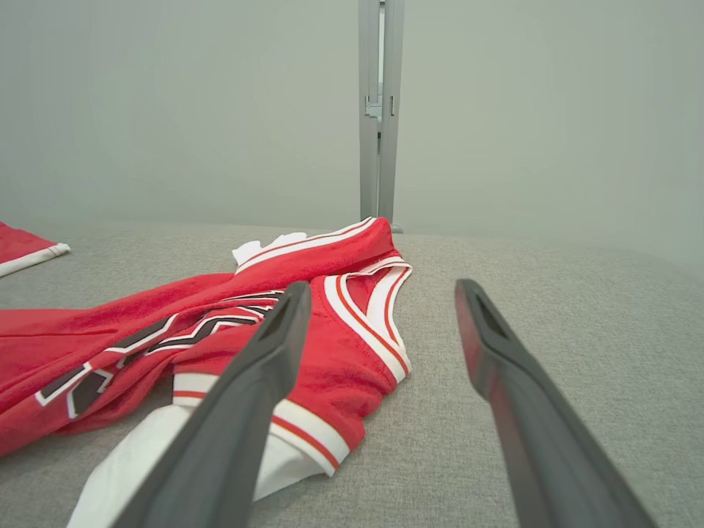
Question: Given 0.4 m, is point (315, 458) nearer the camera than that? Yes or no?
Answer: yes

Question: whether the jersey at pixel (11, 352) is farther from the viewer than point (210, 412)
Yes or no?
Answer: yes

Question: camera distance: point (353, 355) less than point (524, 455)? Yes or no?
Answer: no

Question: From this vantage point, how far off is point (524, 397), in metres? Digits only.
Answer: 0.069

